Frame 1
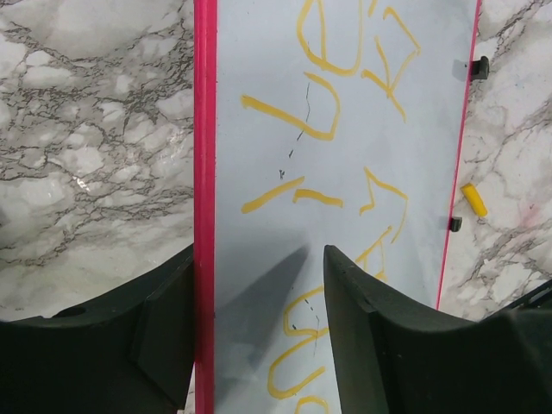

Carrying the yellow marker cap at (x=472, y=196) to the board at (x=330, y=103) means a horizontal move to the left in the frame.
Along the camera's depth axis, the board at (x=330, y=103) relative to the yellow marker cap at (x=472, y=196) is closer.
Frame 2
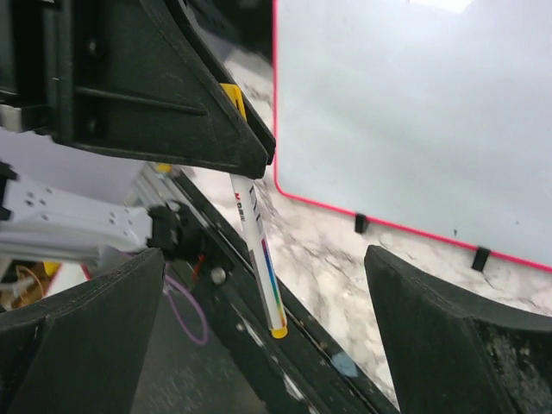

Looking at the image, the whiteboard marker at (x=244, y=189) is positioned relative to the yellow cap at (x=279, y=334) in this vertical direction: up.
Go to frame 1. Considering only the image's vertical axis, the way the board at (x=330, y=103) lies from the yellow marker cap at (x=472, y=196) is up.
